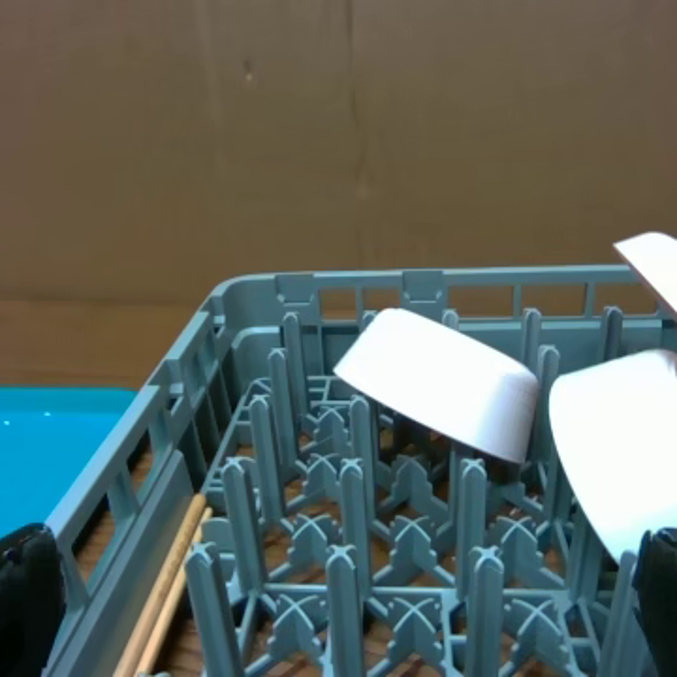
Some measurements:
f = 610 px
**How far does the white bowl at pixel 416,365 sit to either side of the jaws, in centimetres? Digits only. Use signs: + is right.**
3.2

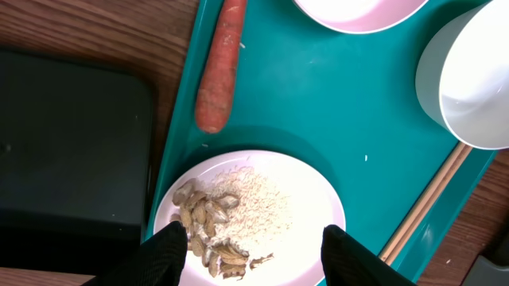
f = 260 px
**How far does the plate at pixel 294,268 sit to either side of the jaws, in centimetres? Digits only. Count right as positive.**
4.4

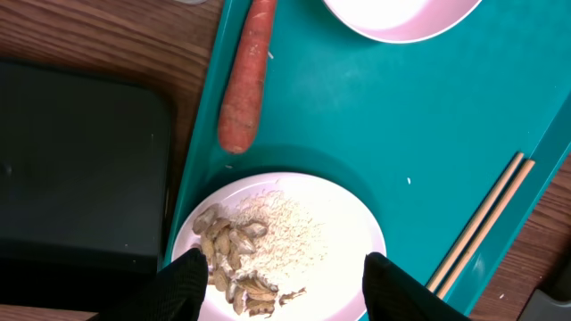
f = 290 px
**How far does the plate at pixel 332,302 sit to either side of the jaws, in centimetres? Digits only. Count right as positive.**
4.6

